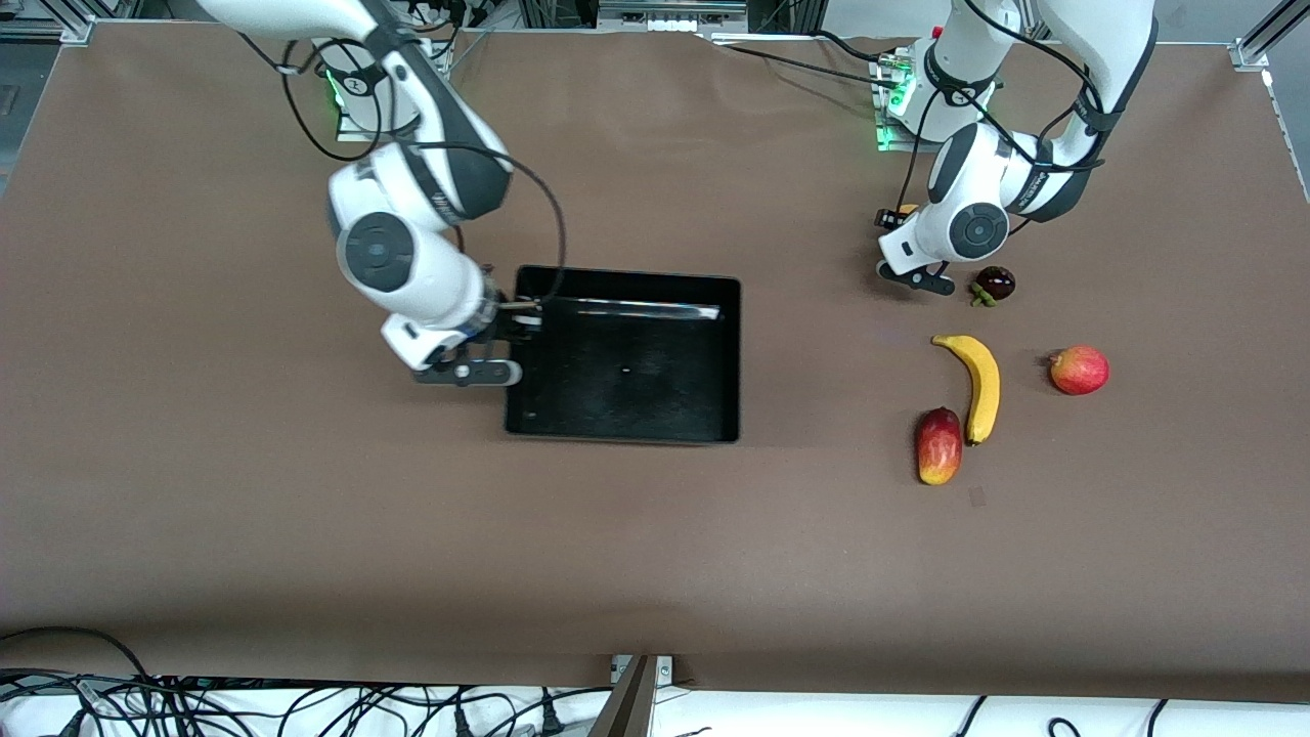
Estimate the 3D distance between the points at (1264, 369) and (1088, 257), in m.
0.326
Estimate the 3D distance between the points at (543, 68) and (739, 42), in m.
0.389
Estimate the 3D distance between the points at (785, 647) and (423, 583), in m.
0.547
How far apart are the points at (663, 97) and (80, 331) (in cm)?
110.2
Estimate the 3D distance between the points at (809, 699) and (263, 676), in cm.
78.7
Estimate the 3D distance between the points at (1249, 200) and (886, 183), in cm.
66.2
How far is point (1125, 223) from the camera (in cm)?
120.5
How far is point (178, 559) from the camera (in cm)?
101.3
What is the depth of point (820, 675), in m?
0.965
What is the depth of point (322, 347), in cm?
112.5
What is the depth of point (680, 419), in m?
1.012
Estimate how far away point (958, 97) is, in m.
1.169
